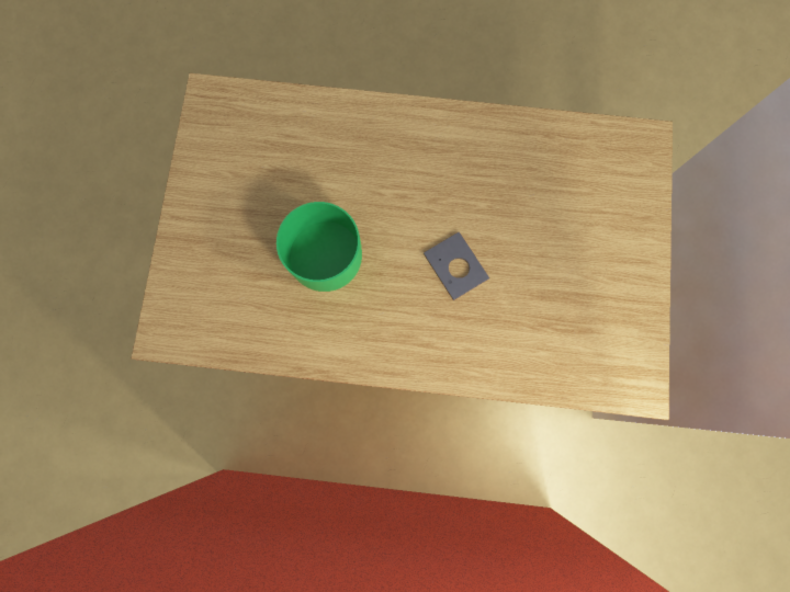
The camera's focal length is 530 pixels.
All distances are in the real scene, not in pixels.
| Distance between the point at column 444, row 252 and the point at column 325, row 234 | 223 millimeters |
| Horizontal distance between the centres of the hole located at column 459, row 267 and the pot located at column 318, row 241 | 246 millimeters |
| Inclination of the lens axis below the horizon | 79° |
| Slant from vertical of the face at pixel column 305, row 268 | 90° |
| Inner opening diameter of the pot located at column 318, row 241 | 133 millimeters |
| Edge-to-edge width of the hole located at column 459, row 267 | 39 millimeters |
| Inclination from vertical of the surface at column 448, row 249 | 90° |
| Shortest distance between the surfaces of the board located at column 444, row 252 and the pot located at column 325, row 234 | 112 millimeters |
